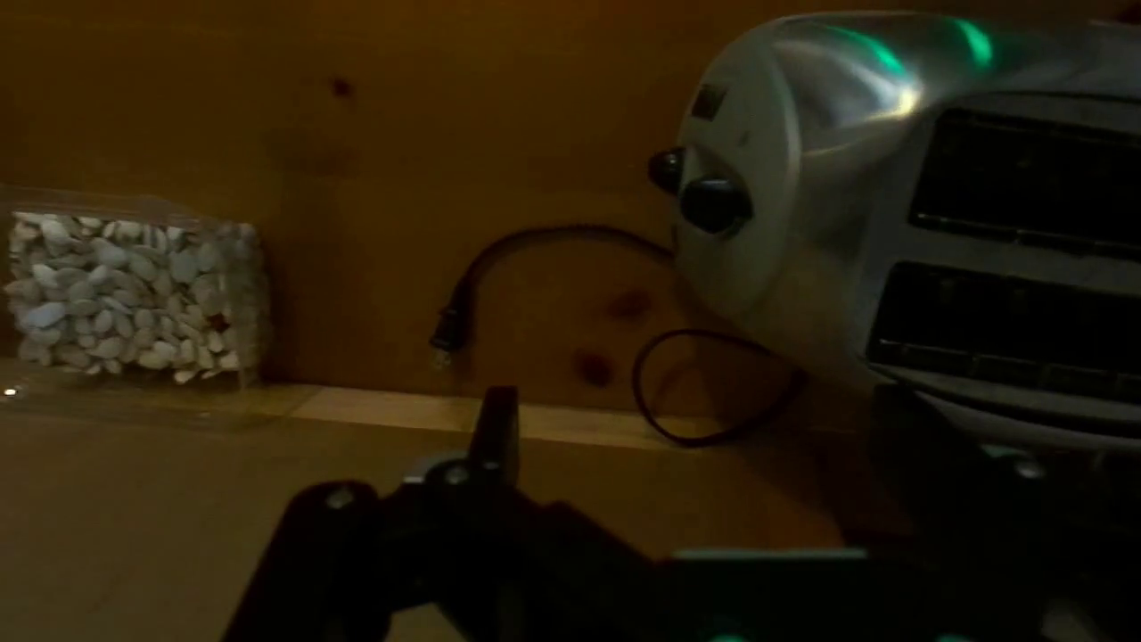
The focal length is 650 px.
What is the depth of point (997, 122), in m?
0.209
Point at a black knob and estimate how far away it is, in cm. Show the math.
Position in the image: (715, 201)
Edge pixels: (682, 215), (746, 193)
Apparent size = √((746 − 682)² + (215 − 193)²) = 68 px
True size ≈ 2.5 cm
Depth = focal length × true size ÷ apparent size = 650 × 2.5 ÷ 68 = 23.9 cm
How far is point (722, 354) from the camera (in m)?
0.442
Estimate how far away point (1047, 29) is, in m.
0.229
